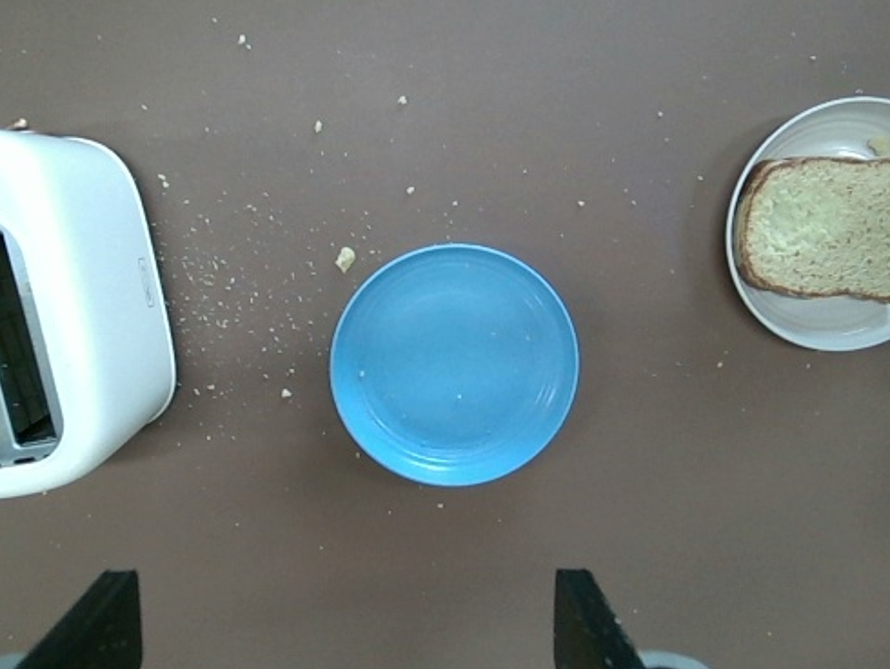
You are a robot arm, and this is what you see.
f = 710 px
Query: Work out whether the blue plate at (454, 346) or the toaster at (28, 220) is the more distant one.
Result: The blue plate
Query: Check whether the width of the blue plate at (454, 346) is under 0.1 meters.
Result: No
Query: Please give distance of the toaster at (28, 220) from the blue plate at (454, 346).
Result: 32.2 centimeters
